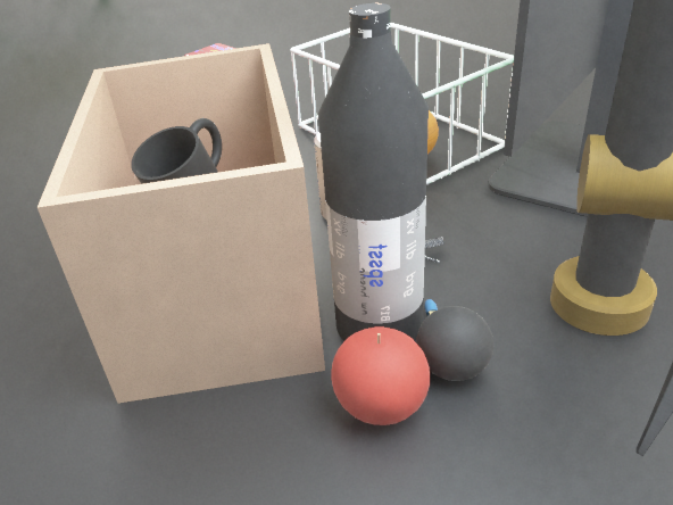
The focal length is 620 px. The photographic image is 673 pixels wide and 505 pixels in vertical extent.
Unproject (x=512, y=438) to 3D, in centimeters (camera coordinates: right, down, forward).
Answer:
(14.4, 15.3, 52.4)

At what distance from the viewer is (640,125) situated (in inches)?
19.82

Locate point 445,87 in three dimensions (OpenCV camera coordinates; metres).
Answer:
(0.133, -0.205, 0.787)

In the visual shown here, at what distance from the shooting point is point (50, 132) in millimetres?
1097

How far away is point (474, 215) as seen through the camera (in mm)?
790

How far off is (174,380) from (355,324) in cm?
17.8

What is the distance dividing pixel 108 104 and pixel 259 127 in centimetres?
17.7

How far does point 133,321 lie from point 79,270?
6.8 cm

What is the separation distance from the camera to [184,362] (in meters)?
0.56

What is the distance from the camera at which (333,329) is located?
2.097 feet

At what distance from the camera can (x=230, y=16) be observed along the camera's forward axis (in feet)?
5.26

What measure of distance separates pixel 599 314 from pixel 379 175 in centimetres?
26.1

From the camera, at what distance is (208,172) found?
22.77 inches

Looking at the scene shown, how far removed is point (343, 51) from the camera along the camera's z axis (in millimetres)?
1313

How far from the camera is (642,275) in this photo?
0.62 m

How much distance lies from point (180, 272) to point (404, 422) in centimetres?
23.1

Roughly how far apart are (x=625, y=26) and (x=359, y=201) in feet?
1.37

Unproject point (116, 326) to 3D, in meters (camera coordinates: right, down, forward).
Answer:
(-0.189, 0.064, 0.520)
